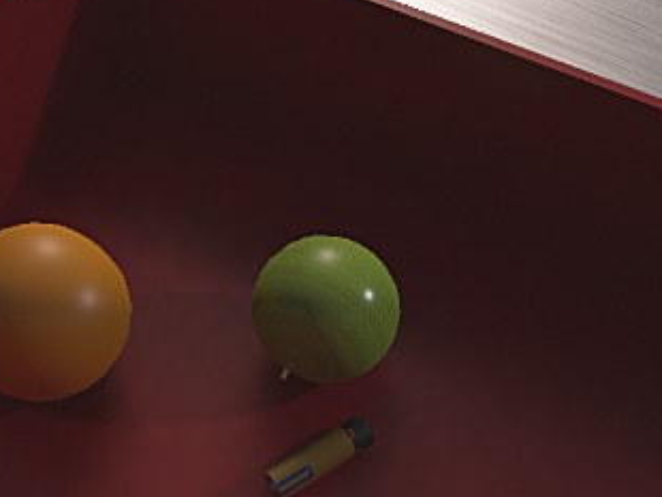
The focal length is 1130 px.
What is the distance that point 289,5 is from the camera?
1.820ft

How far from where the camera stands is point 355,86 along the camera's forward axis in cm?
57.5

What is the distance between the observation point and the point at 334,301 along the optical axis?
487mm

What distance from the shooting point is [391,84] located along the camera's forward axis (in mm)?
561

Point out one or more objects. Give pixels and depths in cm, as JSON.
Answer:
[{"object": "battery", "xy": [319, 457], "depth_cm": 49.7}]

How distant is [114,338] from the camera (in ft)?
1.61

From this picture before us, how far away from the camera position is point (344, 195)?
606 mm

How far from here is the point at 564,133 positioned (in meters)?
0.53
